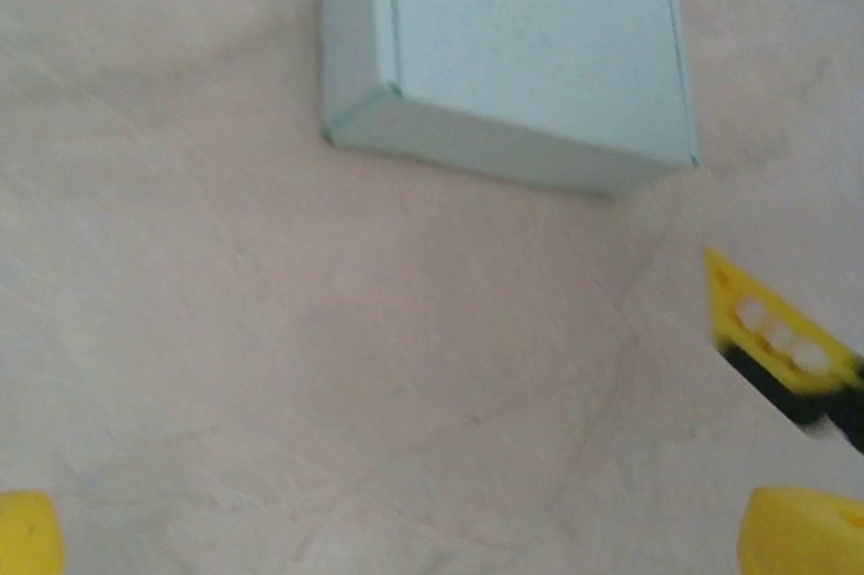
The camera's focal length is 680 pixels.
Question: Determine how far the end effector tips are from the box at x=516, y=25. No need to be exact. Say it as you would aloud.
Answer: Nineteen centimetres

